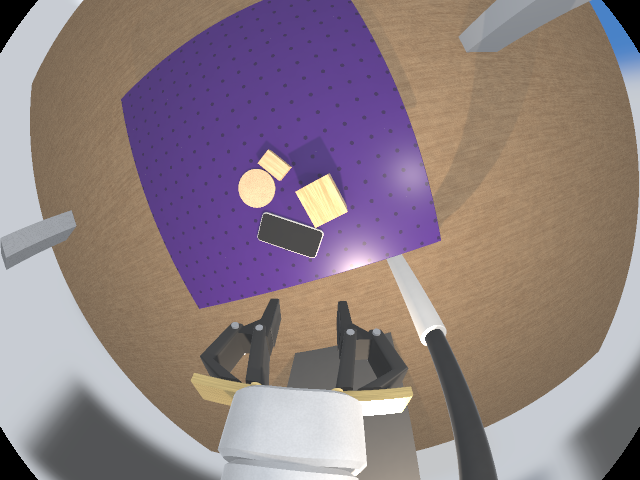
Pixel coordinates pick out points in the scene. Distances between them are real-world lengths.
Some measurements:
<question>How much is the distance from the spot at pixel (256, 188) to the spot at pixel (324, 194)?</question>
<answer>0.187 metres.</answer>
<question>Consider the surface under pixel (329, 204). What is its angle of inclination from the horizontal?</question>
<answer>0 deg.</answer>
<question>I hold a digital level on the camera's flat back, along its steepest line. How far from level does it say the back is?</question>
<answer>19 deg.</answer>
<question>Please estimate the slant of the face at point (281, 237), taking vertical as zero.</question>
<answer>90 deg.</answer>
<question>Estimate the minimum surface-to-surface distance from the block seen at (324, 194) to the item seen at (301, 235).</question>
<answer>0.023 metres.</answer>
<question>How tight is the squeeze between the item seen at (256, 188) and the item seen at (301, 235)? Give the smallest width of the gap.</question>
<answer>0.015 metres.</answer>
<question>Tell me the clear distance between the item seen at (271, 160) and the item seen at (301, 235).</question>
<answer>0.086 metres.</answer>
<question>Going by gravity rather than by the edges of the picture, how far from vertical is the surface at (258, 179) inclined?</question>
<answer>90 deg.</answer>
